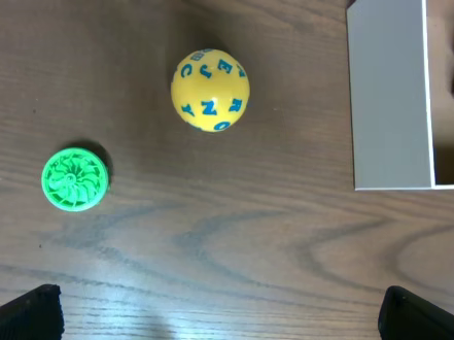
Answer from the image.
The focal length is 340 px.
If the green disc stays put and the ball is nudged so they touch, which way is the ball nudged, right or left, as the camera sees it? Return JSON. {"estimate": "left"}
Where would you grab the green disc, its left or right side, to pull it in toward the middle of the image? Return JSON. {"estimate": "right"}
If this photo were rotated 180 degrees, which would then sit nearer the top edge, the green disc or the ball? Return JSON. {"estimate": "the green disc"}
